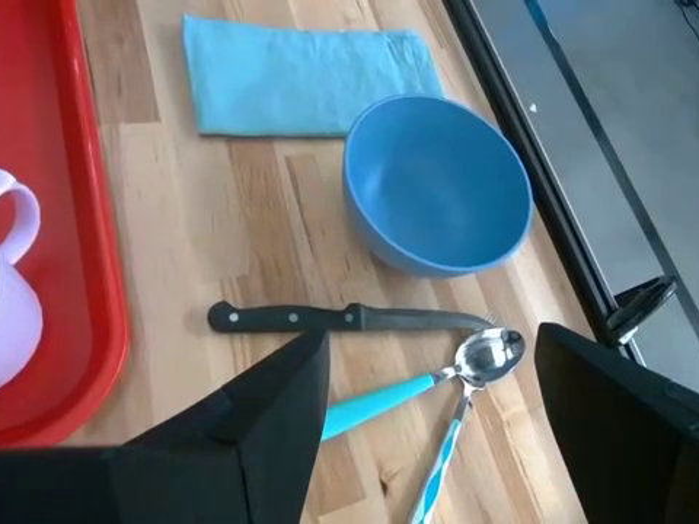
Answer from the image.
> camera to the spot at pixel (607, 134) longer than camera to the spot at pixel (96, 171)? (yes/no)
Yes.
> Less than 22 cm from the camera: is that where the spot at pixel (316, 237) is? (yes/no)
No.
> ok so the spot at pixel (696, 286) and the spot at pixel (321, 310), which one is further away from the camera in this shot
The spot at pixel (696, 286).
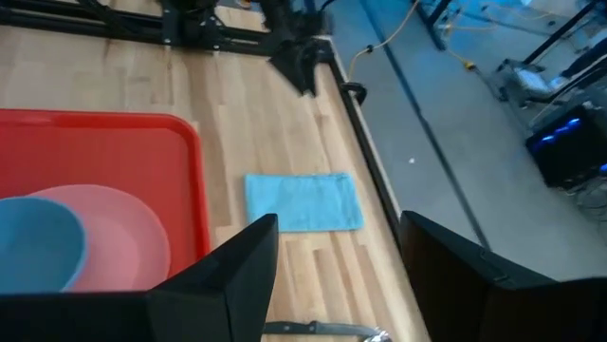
> camera to the spot at pixel (321, 113) longer than camera to the spot at pixel (394, 86)? (yes/no)
No.
> Less than 100 cm from the camera: is that where the spot at pixel (248, 85) is? (yes/no)
Yes.
> ok so the spot at pixel (32, 328) and the spot at pixel (487, 203), which one is further away from the camera in this shot
The spot at pixel (487, 203).
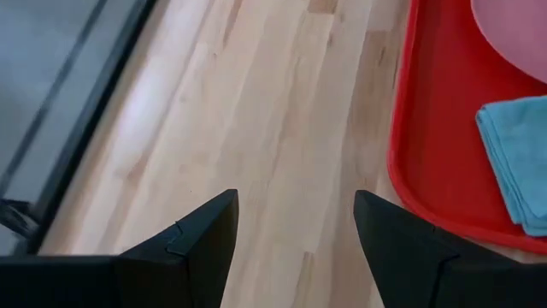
> camera to the spot at pixel (427, 272) longer than camera to the spot at pixel (256, 132)? (yes/no)
No.
> Less than 10 cm from the camera: is that where the spot at pixel (503, 100) is? (yes/no)
No.
> ok so the spot at pixel (275, 229) and the spot at pixel (249, 50), which one is further away from the camera in this shot
The spot at pixel (249, 50).
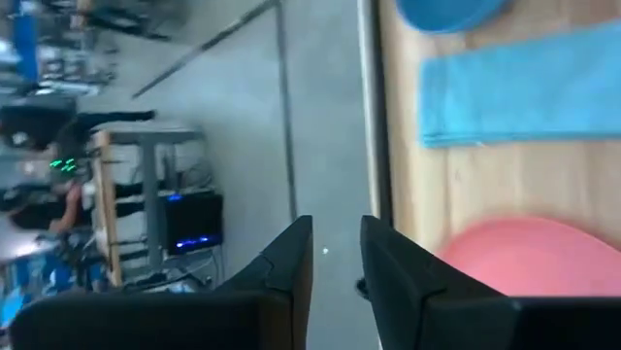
> camera to the spot at pixel (143, 233) longer than camera to the spot at pixel (594, 132)? (yes/no)
Yes.
> Less than 100 cm from the camera: is that where the spot at pixel (109, 208) is? (yes/no)
No.
> ok so the spot at pixel (68, 138) and the spot at pixel (584, 99), which one is further away from the camera in this shot
The spot at pixel (68, 138).
